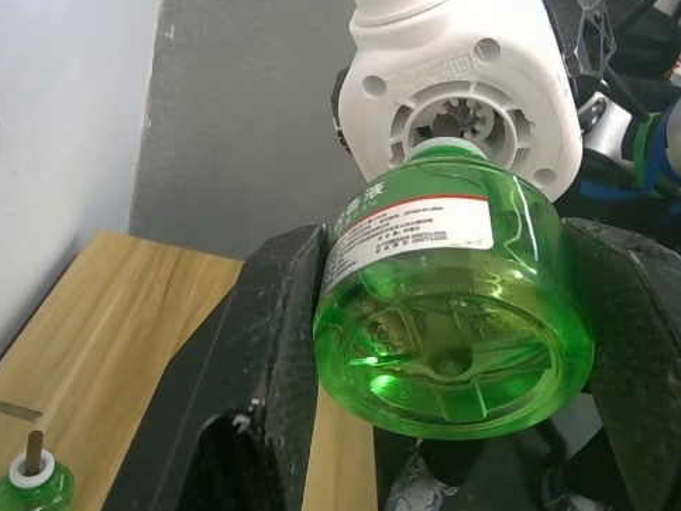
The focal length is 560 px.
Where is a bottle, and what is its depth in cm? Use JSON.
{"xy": [451, 335], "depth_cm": 8.4}
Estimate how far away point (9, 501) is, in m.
0.301
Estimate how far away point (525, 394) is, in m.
0.090
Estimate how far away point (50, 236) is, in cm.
46.9
